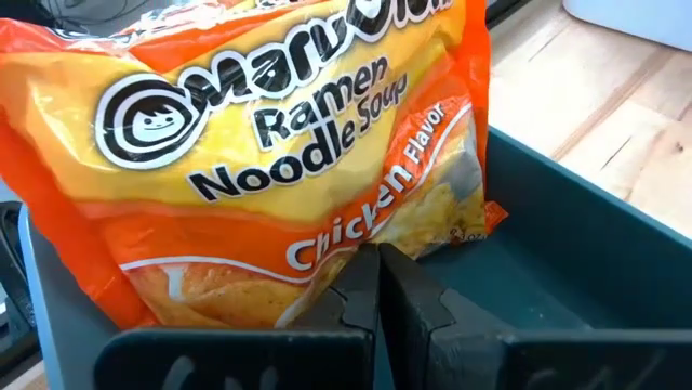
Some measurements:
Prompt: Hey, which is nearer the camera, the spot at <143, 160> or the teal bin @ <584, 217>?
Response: The nearer one is the spot at <143, 160>.

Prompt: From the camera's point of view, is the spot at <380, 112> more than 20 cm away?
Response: No

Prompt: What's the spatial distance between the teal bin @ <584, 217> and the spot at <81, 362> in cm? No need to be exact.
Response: About 15 cm, straight-line.

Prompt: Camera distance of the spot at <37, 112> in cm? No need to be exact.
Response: It's 7 cm away.

